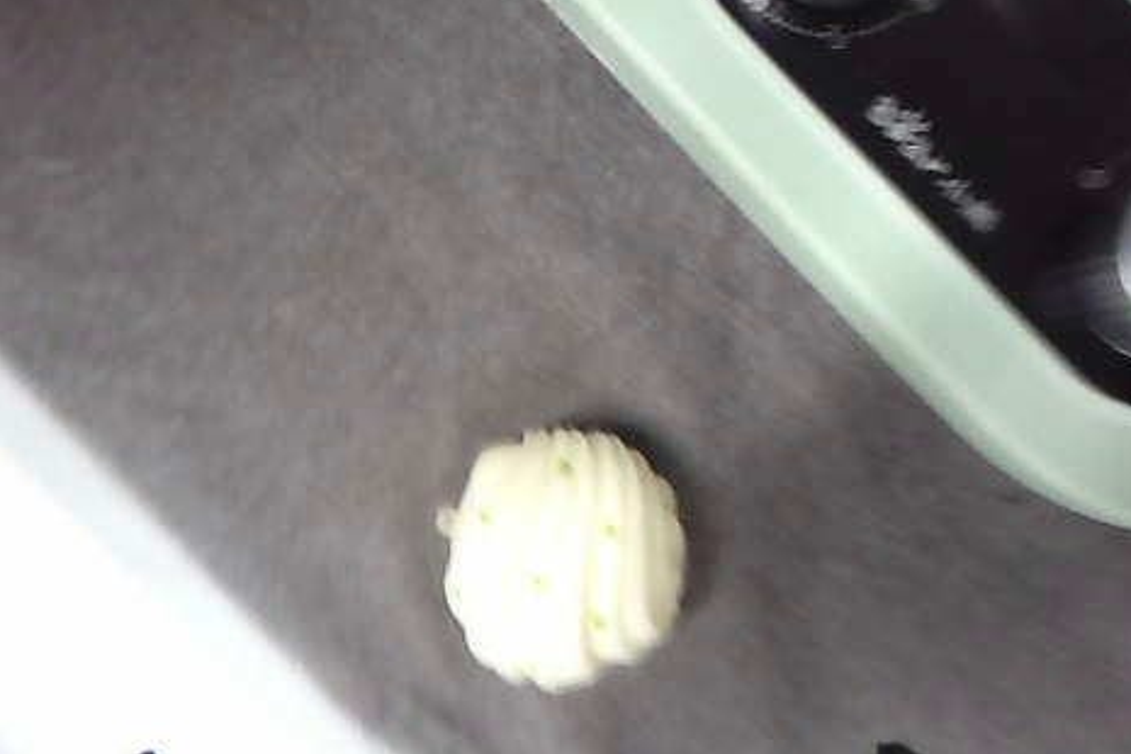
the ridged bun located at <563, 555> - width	5.4 cm.
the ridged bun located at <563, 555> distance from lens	23.5 cm.
